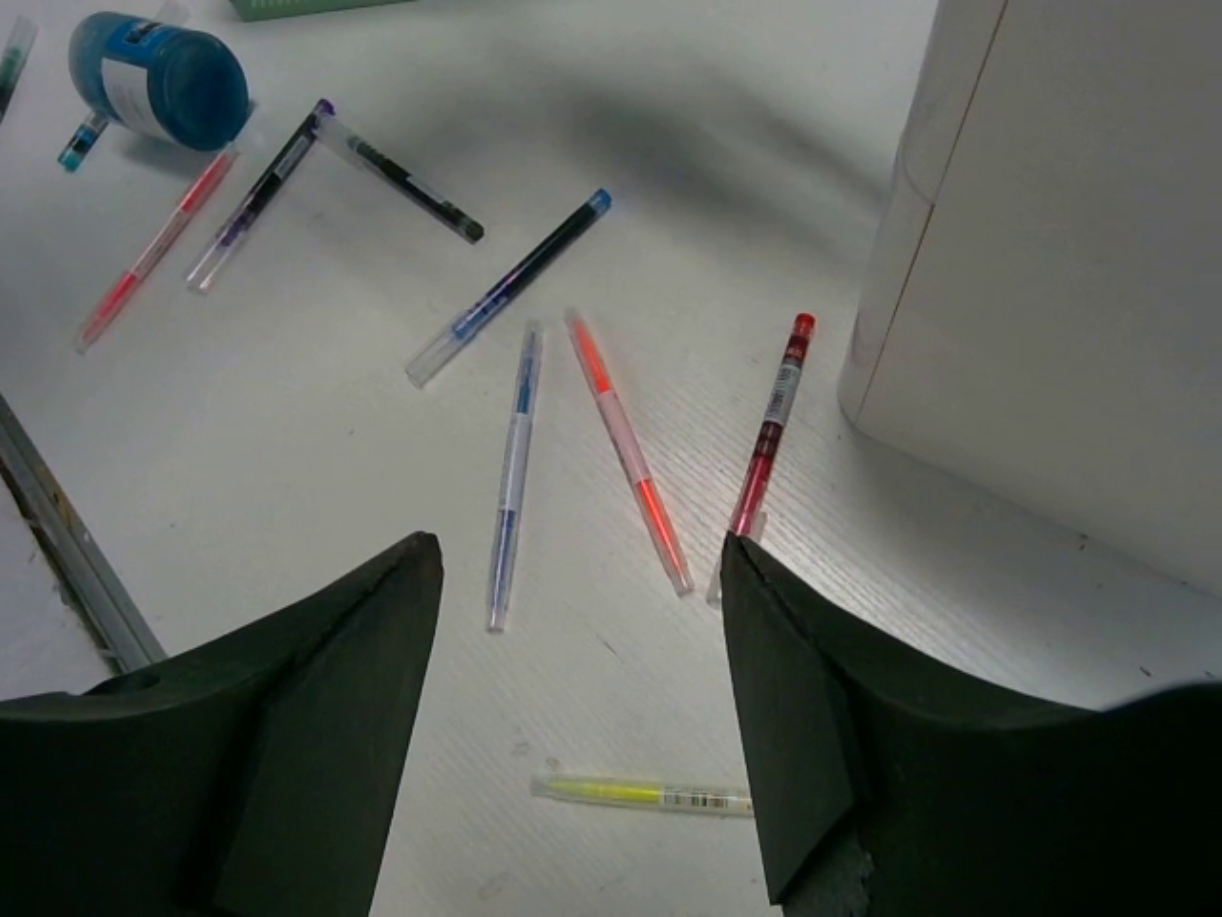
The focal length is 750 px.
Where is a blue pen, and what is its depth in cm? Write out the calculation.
Location: (531, 344)
Edges: (494, 631), (534, 321)
Size in the image = √((534 − 494)² + (631 − 321)²) = 313 px
Actual size ≈ 15.6 cm
Depth = focal length × actual size / size in the image = 750 × 15.6 / 313 = 37.4 cm
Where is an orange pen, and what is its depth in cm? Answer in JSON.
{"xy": [655, 516], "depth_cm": 33.2}
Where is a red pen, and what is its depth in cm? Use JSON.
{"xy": [749, 520], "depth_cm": 32.6}
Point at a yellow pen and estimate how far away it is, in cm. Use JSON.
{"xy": [600, 791], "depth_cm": 30.2}
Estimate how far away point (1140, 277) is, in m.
0.18
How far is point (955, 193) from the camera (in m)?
0.19
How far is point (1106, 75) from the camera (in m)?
0.15
